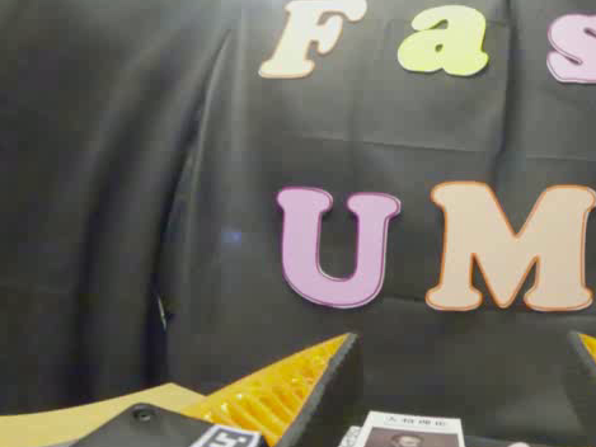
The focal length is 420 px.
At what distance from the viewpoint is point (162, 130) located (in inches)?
45.74

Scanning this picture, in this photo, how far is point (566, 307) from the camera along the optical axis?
729 millimetres

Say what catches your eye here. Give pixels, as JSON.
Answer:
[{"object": "black cloth wall", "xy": [33, 150]}]

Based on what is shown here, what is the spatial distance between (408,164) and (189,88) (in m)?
0.745

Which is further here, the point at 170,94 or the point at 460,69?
the point at 170,94

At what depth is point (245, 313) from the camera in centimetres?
106.3

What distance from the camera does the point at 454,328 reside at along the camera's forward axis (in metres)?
0.846

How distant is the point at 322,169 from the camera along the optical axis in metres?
1.071

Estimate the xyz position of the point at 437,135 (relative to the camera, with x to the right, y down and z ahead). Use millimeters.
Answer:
(331, -245, 943)

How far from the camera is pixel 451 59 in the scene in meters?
0.963

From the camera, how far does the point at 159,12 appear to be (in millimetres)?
1072

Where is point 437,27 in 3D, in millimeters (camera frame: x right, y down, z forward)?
(356, -641, 1015)

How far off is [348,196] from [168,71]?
70.4cm

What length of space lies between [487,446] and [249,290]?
0.693 meters

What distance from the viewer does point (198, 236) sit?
115.4cm

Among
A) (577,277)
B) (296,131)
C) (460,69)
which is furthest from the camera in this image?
(296,131)

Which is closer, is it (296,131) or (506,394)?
(506,394)

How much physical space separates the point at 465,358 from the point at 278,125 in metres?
0.847
